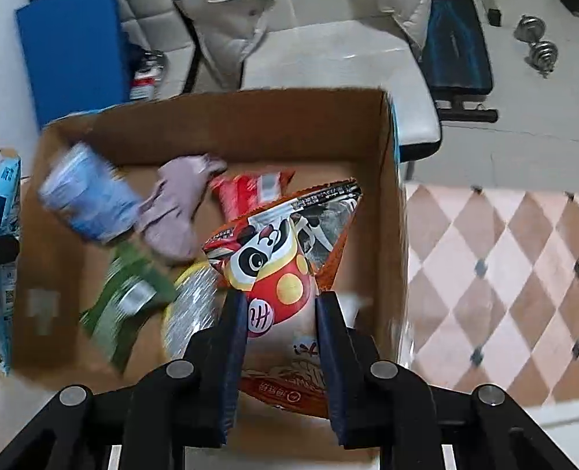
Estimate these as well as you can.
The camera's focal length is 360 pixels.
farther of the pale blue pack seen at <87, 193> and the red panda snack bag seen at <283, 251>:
pale blue pack
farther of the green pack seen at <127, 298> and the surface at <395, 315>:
green pack seen at <127, 298>
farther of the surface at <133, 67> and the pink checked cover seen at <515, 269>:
surface at <133, 67>
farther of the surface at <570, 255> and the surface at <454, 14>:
surface at <454, 14>
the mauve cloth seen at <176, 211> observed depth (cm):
33.7
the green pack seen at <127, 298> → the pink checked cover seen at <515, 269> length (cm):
38.1
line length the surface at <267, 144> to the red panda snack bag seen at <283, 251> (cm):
23.2
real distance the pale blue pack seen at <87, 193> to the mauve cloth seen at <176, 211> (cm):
10.4
